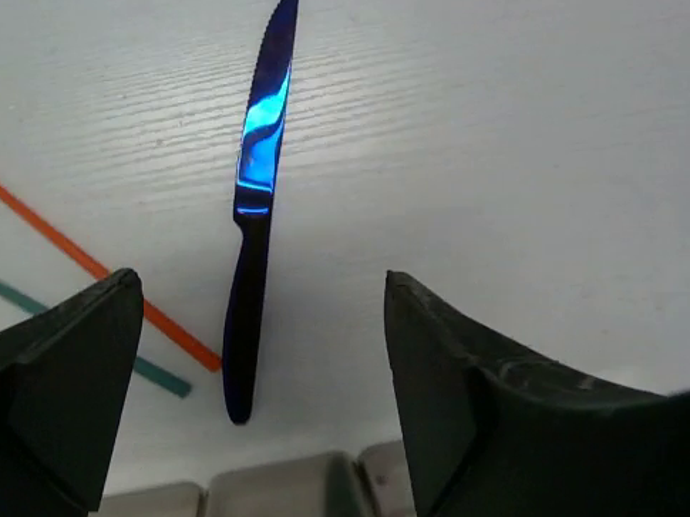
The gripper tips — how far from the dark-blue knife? 12.4 centimeters
